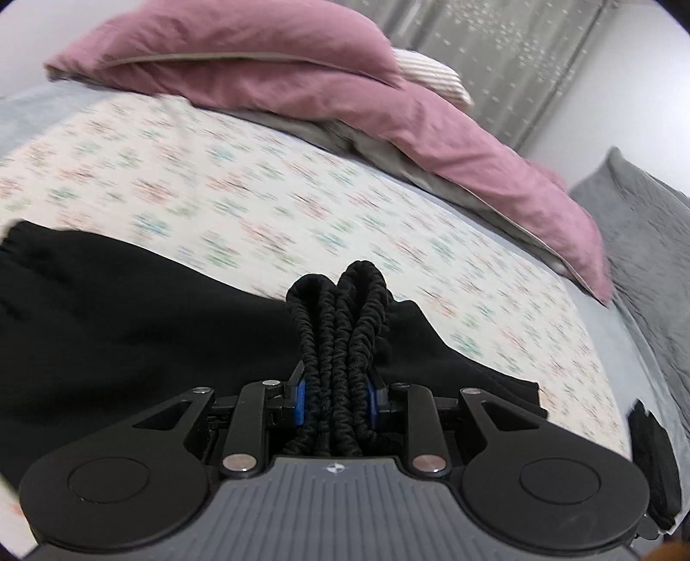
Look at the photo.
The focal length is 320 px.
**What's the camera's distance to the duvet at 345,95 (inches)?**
20.4

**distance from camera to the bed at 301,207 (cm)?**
36.9

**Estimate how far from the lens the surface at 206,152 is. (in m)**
0.371

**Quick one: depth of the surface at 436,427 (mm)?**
73

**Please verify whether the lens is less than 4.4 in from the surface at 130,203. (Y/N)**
N

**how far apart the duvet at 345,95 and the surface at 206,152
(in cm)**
30.3

